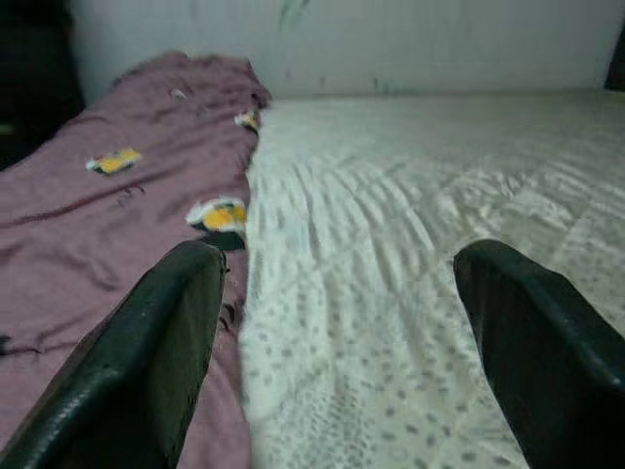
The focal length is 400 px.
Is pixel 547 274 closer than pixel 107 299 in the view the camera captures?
Yes

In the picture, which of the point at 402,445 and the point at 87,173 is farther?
the point at 87,173

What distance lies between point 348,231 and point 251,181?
0.759 ft

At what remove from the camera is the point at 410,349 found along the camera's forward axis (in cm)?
31.5

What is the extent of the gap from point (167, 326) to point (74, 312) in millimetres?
303

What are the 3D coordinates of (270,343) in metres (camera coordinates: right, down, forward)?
(-0.034, 0.093, 0.323)

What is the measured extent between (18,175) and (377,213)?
0.587 meters

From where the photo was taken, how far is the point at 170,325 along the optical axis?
0.066m

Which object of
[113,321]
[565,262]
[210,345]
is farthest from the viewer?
[565,262]

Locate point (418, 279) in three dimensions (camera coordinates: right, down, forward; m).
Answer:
(0.106, 0.051, 0.399)

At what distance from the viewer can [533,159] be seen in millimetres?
726

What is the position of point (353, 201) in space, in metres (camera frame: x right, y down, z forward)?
(0.058, -0.040, 0.577)

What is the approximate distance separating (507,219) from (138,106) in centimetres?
87.4

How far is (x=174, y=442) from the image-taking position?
0.070 meters

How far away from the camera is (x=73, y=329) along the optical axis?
0.294 m

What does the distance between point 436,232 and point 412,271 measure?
0.099 meters

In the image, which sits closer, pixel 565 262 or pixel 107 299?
pixel 107 299

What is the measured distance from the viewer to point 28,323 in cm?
30.5

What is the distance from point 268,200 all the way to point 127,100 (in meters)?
0.651

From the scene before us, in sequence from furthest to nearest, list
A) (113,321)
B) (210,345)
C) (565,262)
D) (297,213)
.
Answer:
(297,213) > (565,262) > (210,345) > (113,321)

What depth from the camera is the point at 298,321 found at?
0.346 metres

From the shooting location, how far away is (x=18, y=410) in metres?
0.236

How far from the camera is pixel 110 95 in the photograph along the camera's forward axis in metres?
1.046
